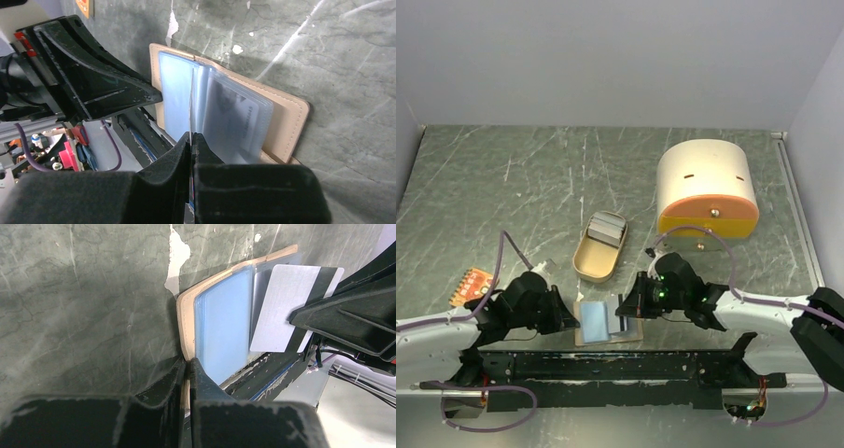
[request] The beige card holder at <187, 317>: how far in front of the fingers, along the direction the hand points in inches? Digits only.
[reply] 0.5
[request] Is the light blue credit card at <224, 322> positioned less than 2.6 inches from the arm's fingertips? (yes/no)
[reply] Yes.
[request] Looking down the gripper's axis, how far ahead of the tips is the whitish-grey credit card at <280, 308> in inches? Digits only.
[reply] 1.9
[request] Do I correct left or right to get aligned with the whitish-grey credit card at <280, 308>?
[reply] right
